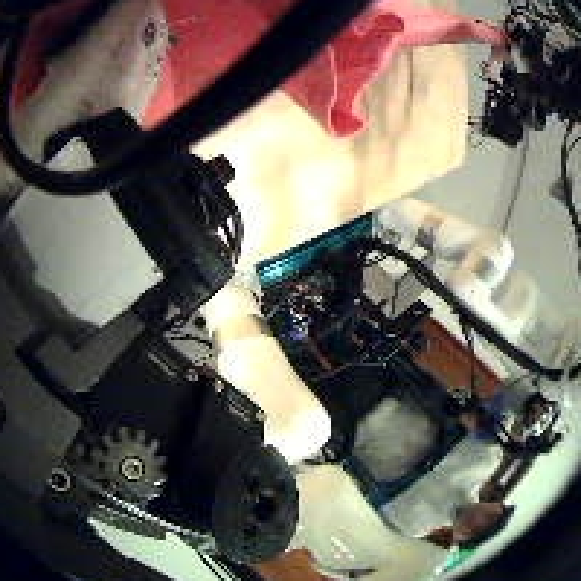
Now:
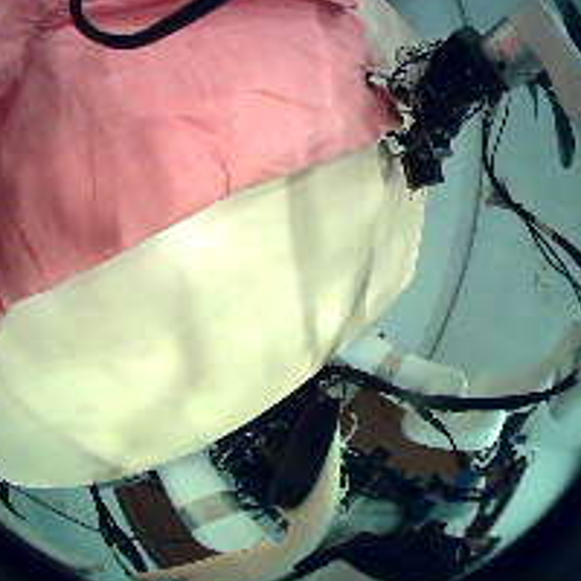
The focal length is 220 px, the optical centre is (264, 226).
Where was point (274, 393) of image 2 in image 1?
[315, 219]
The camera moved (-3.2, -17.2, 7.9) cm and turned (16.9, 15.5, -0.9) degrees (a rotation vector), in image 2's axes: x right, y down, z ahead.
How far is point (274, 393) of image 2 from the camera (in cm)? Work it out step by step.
In image 1: (315, 219)
Lens distortion: too large to triangulate
Depth ≈ 30.7 cm
